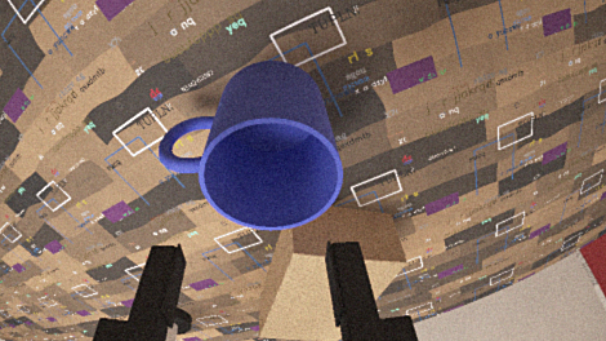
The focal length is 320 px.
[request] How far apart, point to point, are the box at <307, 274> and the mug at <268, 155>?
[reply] 11.7 centimetres
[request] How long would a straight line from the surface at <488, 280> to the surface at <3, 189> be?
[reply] 76.9 centimetres
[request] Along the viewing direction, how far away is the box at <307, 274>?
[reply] 28.7 centimetres
